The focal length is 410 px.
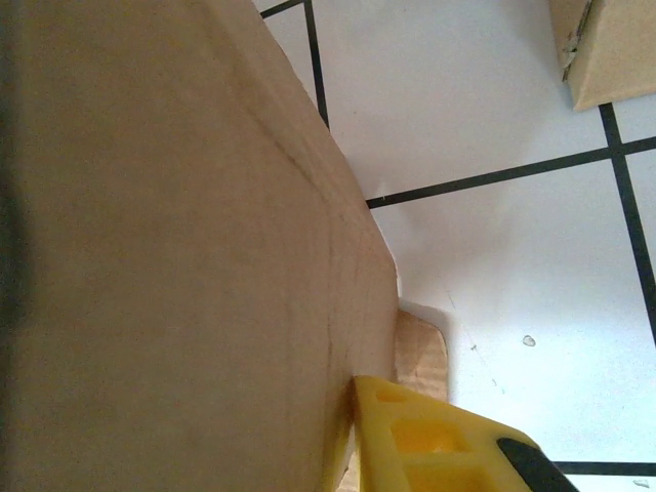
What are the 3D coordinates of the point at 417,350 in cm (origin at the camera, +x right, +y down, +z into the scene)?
(3.4, 3.7, 15.1)

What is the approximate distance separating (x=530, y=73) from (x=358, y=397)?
13.1 cm

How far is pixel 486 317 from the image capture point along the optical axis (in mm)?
143

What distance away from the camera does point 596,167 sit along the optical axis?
0.134 m

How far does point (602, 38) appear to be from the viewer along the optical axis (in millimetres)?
107

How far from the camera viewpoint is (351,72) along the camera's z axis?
170 mm

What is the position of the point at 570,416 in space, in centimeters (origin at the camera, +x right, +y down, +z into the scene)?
(8.0, 5.5, 13.1)

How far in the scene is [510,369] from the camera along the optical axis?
5.48 inches

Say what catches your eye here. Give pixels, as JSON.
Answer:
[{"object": "cardboard panel", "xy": [155, 255]}]

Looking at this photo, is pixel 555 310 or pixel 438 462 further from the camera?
pixel 555 310

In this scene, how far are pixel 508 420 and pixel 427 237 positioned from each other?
0.229ft

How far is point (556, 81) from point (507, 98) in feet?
0.053

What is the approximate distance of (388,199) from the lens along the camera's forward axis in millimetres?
160

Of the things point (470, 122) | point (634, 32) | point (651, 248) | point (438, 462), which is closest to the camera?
point (438, 462)

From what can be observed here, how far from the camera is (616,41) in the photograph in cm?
10.8

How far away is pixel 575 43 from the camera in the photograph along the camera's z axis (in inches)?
4.69

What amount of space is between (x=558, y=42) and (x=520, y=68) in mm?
13

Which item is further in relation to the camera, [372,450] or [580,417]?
[580,417]
